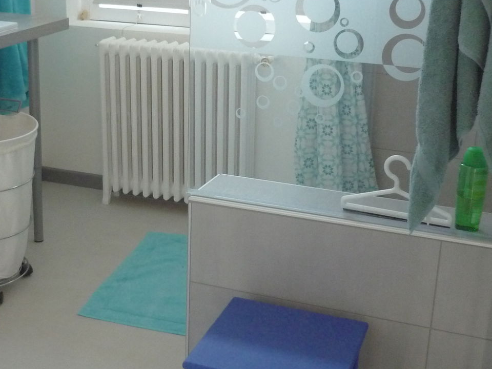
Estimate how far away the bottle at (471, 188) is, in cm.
173.4
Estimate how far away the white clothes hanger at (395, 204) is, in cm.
177.8
